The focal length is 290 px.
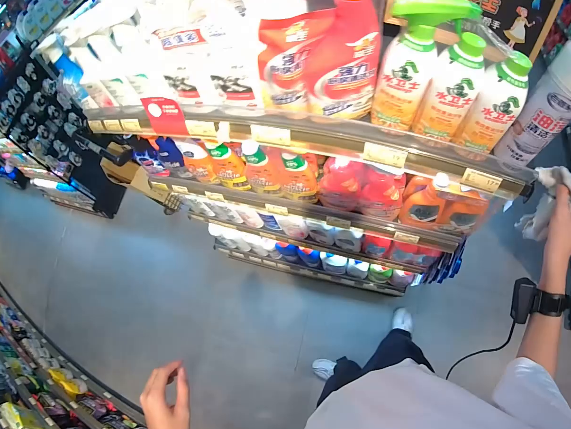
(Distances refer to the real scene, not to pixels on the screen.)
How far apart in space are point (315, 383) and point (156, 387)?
130.2 cm

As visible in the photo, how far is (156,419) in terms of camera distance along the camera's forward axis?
0.286m

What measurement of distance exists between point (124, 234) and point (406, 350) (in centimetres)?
184.9

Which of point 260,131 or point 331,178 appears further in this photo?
point 331,178

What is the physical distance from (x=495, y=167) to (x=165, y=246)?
5.637 feet

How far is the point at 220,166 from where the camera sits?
0.699m

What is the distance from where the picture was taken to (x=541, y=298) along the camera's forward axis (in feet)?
0.956

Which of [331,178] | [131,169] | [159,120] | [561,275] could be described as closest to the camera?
[561,275]

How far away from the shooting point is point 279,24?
0.295m

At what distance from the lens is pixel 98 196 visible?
1.714 meters

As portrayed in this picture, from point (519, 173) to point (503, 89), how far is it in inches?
6.77

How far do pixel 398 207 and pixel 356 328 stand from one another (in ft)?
3.283

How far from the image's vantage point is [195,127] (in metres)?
0.517

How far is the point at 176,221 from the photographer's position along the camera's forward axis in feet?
5.814

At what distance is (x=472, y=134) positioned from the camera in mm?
325

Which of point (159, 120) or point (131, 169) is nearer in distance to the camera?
point (159, 120)

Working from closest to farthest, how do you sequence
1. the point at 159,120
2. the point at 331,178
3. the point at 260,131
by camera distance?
1. the point at 260,131
2. the point at 159,120
3. the point at 331,178

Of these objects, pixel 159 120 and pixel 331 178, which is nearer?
pixel 159 120

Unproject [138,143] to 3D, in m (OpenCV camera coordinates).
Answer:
(-0.442, -0.208, 0.762)

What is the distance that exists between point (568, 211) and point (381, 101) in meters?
0.324

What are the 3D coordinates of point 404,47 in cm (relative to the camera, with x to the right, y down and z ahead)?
(12.2, -19.5, 27.4)

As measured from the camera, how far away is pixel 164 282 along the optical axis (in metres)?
1.609

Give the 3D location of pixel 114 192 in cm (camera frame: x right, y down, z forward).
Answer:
(-122.4, -17.9, 179.7)
